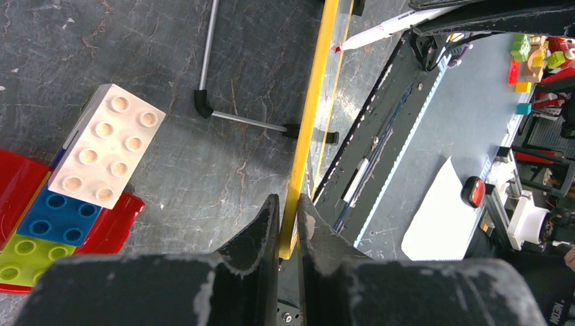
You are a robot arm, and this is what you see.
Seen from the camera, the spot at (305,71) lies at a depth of 32.8 centimeters.
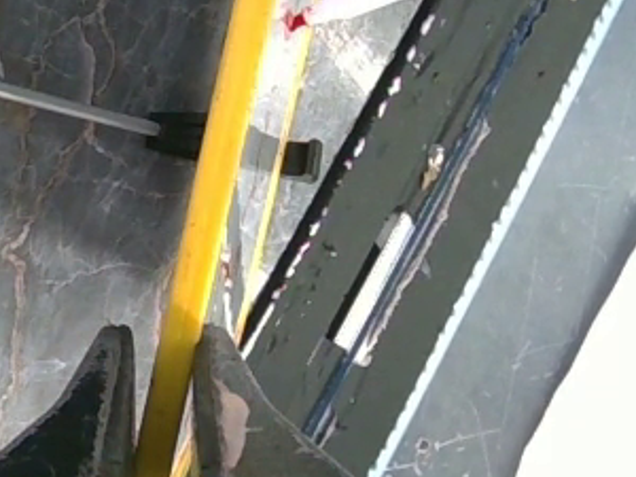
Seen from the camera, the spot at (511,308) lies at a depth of 52.0 centimeters.
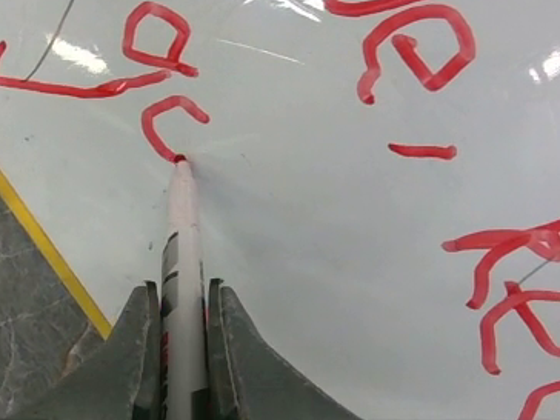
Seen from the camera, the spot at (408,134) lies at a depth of 16.8 centimeters.
